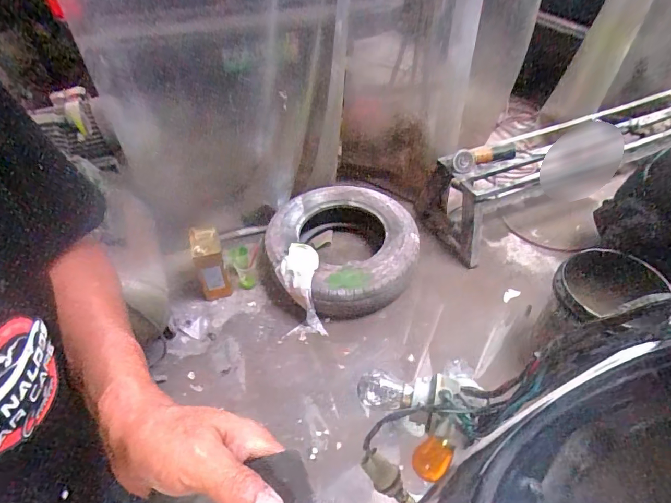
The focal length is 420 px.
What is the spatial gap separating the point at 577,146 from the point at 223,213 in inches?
73.44

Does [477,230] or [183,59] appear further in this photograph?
[477,230]

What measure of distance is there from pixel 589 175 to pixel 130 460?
2594 mm

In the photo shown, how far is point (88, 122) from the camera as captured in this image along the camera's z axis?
1400mm

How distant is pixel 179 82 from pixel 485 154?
1299 millimetres

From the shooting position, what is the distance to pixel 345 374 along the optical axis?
4.740 ft

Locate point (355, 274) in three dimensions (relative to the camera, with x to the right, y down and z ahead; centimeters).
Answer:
(7.5, 8.5, 156.2)

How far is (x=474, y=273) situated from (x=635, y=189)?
688mm

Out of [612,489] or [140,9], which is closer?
[612,489]

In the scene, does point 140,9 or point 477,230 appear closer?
point 140,9

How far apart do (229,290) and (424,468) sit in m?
1.465

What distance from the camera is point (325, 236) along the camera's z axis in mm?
1934

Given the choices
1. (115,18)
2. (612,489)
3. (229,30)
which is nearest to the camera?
(612,489)

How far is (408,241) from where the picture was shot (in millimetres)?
1636

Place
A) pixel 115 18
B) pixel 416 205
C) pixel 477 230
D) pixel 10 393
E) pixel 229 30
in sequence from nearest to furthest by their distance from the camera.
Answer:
pixel 10 393, pixel 115 18, pixel 229 30, pixel 477 230, pixel 416 205

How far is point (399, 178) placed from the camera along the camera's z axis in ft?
7.363

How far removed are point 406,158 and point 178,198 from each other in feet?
3.855

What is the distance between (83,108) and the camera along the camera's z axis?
4.581 feet

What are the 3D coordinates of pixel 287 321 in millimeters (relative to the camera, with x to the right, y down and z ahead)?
(-183, 265, 1577)

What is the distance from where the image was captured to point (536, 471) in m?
0.185

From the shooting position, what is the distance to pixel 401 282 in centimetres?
159.0

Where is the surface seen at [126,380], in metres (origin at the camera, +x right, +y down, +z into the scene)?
(-0.145, 0.090, 0.290)

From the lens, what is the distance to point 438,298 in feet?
6.180
